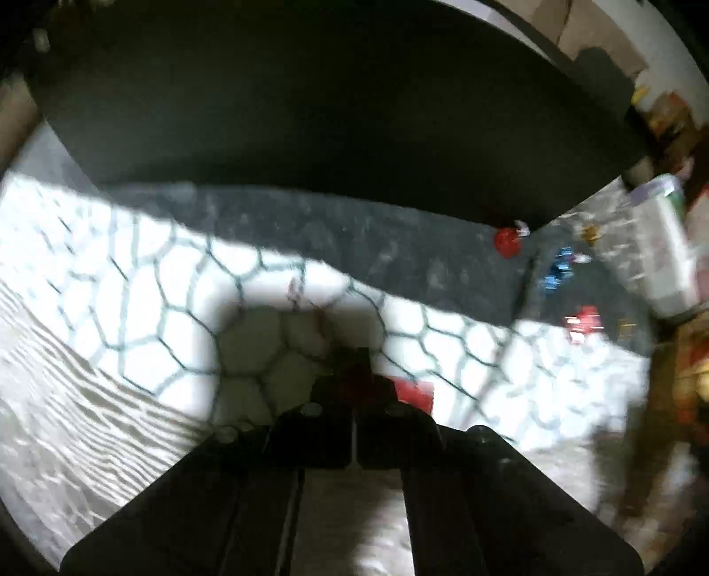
Give me the depth of pixel 178,390. In cm, please.
10.8 cm.

What depth does the camera see pixel 551,380 at? In cm, please.
15.1 cm.

Let me know whether pixel 382,255 is farther from the camera than 30 cm.
No.

What's the distance from my viewpoint to pixel 465,400? In cm, please.
13.5 cm.

From where this photo was taken, how far away is pixel 265,119? In cm, please.
9.8 cm.

If you stretched a string from pixel 382,255 straight to pixel 465,400, how long would it be? In cm, please.
9.5 cm.

Estimate the camera's range to pixel 383,164. In cm, please.
12.7 cm.

